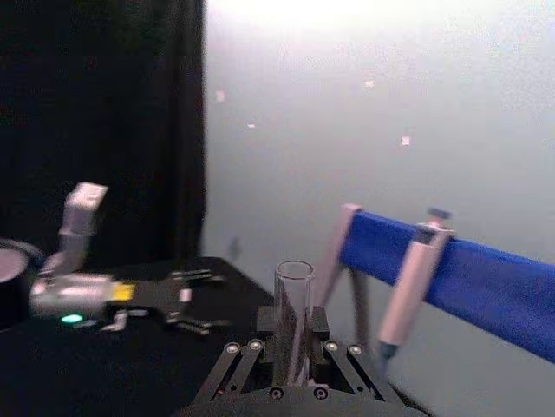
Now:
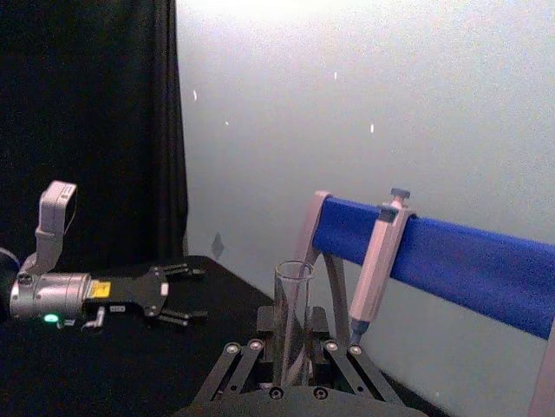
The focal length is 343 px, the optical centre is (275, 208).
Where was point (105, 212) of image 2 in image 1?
[125, 210]
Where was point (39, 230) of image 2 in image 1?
[64, 231]
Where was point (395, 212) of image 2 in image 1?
[432, 233]
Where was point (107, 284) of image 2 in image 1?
[128, 287]
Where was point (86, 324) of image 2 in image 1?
[105, 327]
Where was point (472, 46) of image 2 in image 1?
[521, 58]
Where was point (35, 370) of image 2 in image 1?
[54, 370]
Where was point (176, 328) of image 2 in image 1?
[195, 337]
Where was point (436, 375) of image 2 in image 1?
[464, 403]
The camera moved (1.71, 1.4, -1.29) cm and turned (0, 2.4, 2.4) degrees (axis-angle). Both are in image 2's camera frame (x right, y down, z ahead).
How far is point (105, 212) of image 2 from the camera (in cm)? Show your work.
Same point in image 1: (125, 210)
Lens distortion: small
Corrected for the turn = (125, 210) rotated by (0, -2.4, -2.4) degrees = (108, 217)
Shift in y = 217 - 212 = 5 px, too small to triangulate
Depth by eye ≈ 98.9 cm
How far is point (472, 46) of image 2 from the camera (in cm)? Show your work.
Same point in image 1: (521, 58)
Lens distortion: small
Corrected for the turn = (521, 58) rotated by (0, -2.4, -2.4) degrees = (494, 53)
Shift in x = 494 - 472 = 22 px
Pixels from centre = 494 - 275 = 219 px
Depth = (focal length * move right - pixels from centre * move ahead) / shift = (343 * 1.71 - 219 * (-1.29)) / 22 = (586.53 - (-282.51)) / 22 = 869.04 / 22 = 39.5 cm
